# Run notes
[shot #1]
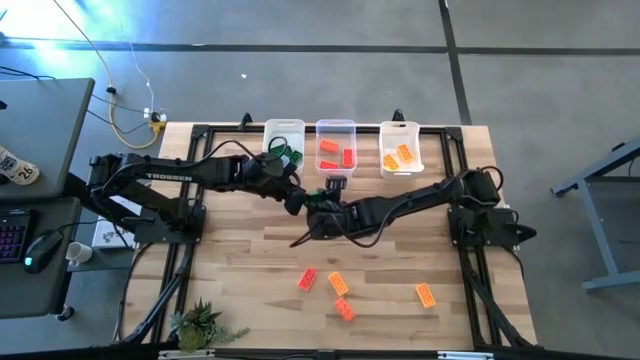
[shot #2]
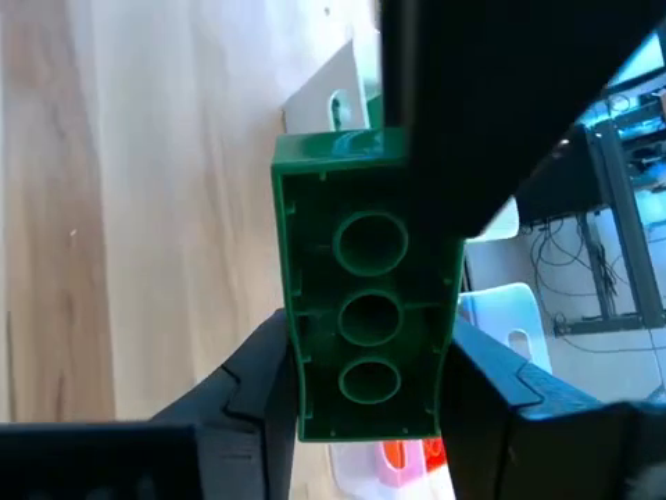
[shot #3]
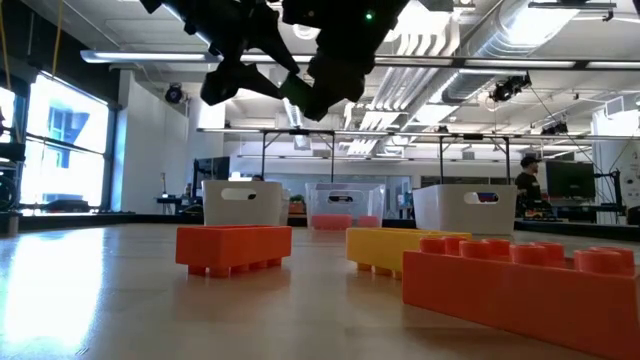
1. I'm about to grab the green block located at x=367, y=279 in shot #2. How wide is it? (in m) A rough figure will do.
approximately 0.03 m
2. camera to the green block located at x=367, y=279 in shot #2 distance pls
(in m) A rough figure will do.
approximately 0.08 m
